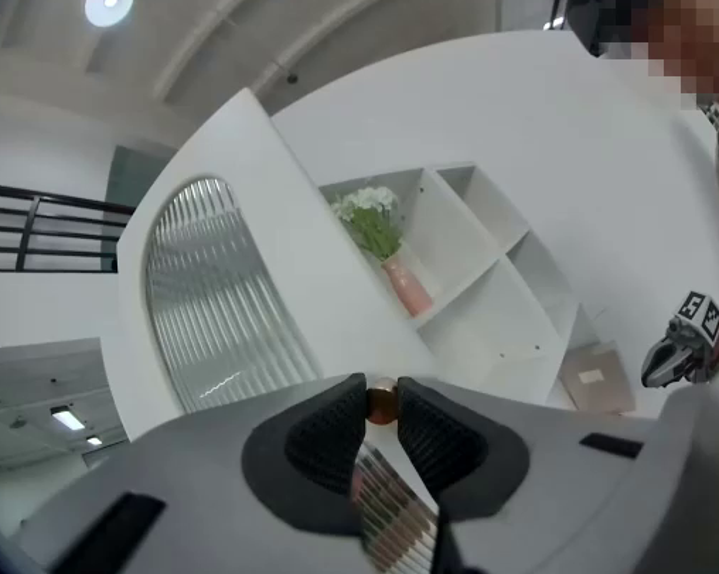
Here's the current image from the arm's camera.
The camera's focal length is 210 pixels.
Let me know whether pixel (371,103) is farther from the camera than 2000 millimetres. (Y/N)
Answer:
N.
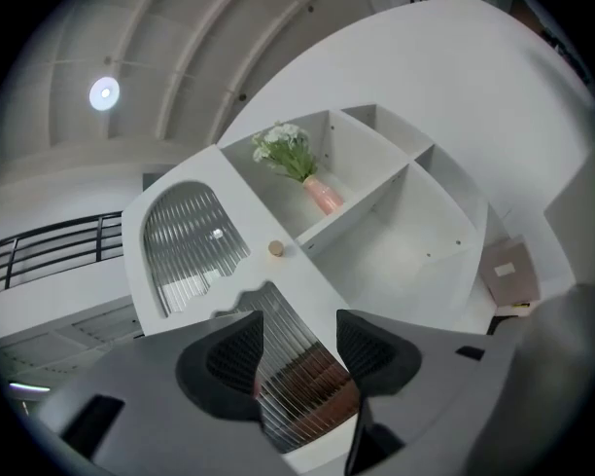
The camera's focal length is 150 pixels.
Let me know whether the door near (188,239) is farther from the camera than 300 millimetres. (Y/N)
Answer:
N.
